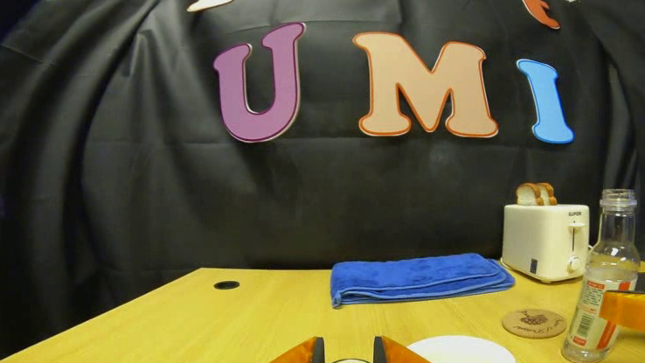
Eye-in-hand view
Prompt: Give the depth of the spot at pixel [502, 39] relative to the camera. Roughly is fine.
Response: 23 in

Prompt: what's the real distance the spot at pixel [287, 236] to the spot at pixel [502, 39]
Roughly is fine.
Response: 34 in

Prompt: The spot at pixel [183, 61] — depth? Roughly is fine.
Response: 26 in

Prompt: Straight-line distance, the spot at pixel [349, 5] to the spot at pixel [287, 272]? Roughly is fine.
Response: 32 in

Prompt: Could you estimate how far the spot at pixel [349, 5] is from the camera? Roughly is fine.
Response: 25 in

